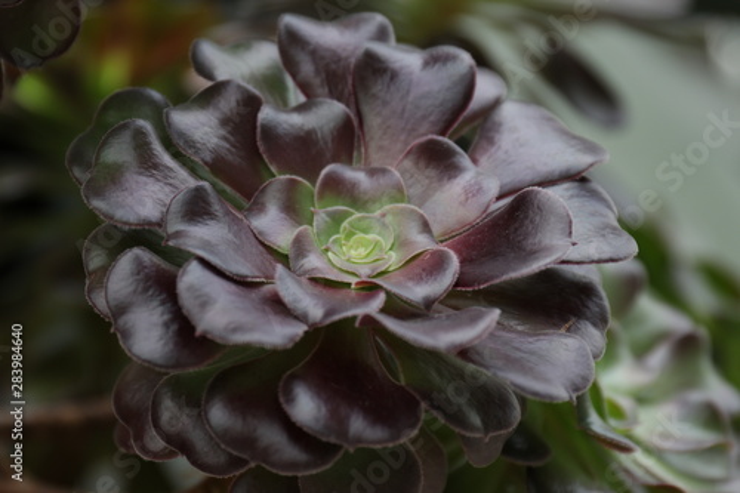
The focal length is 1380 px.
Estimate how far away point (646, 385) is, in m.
0.47
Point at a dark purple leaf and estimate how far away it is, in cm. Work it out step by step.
Location: (551, 304)
Edge pixels: (447, 296), (607, 310)
Size in pixels = √((607 - 447)² + (310 - 296)²) = 161 px
Real size ≈ 4.4 cm
Depth = focal length · real size / size in pixels = 1380 · 4.4 / 161 = 37.7 cm
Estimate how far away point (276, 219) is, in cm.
37.8
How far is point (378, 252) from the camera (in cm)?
38.9
